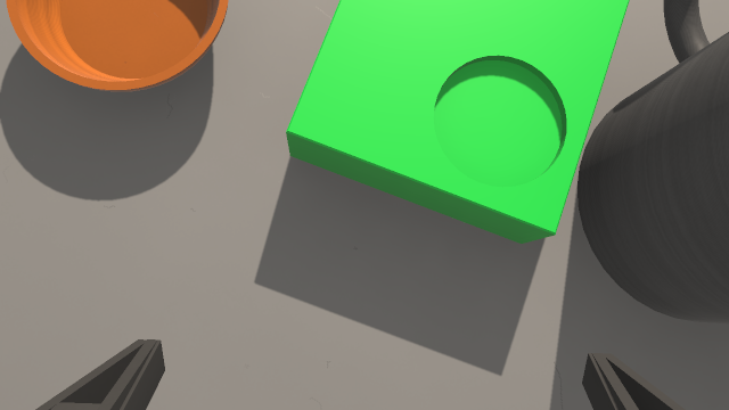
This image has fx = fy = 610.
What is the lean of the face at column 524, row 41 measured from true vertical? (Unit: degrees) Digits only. 90
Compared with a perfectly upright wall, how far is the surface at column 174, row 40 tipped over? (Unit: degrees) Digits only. 90
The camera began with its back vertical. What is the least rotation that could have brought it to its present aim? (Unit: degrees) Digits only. 80
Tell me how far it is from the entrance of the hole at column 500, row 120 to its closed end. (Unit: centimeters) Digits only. 0.4
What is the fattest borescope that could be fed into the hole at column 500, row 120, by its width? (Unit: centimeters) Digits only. 3.9
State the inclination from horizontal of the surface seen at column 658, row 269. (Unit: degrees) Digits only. 90
